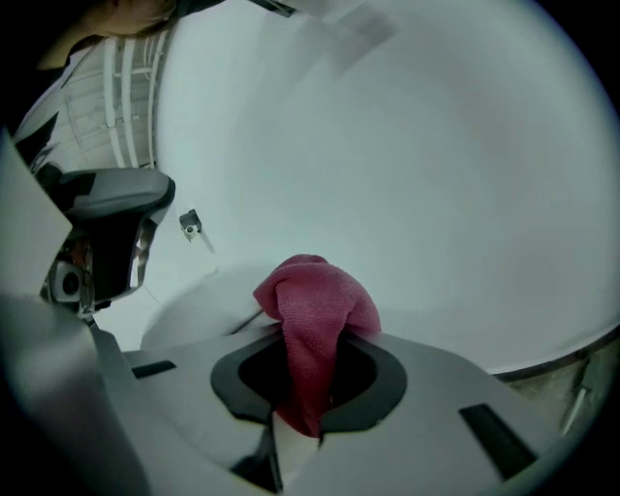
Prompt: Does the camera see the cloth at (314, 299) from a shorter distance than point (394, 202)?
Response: yes

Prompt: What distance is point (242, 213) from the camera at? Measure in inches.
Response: 16.7

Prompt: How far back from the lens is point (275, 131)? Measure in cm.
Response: 23.0

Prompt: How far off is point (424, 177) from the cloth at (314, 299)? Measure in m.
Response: 0.194

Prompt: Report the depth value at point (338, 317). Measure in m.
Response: 0.083

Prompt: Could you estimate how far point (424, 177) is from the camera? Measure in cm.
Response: 14.7

